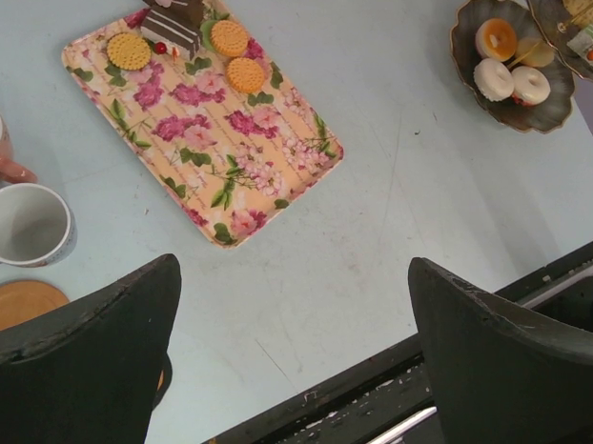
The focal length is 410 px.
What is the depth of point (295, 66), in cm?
55.9
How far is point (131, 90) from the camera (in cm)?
47.5
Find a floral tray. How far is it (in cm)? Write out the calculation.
Location: (235, 149)
Edge pixels: (128, 16), (286, 206)
Size in pixels = sqrt((286 - 128)**2 + (206 - 16)**2) = 247 px
Real size ~ 29.7 cm
Depth = focal length * real size / size in pixels = 410 * 29.7 / 247 = 49.3 cm
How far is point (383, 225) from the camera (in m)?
0.542
